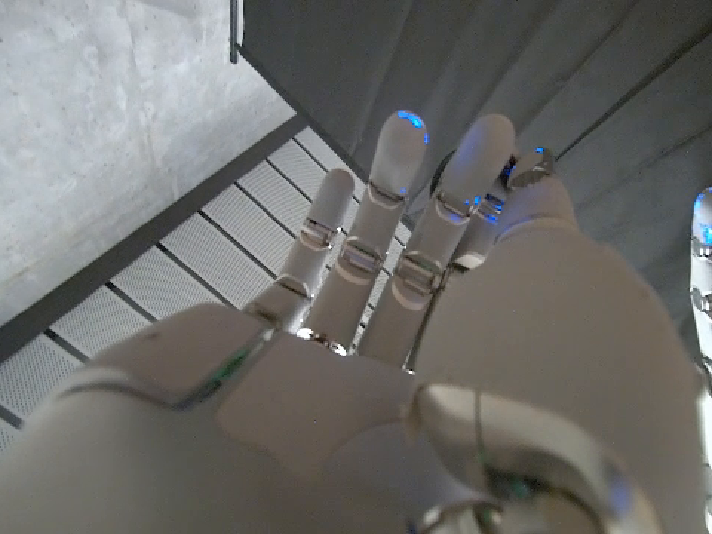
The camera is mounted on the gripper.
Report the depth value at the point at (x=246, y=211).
1.55 m
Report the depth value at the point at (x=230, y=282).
1.43 m
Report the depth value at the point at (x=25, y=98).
0.74 m
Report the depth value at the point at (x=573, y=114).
0.55 m
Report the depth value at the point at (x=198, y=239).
1.44 m
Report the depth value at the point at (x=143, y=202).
1.28 m
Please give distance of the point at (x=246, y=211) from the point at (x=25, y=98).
0.83 m
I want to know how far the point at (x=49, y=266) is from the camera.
1.13 m
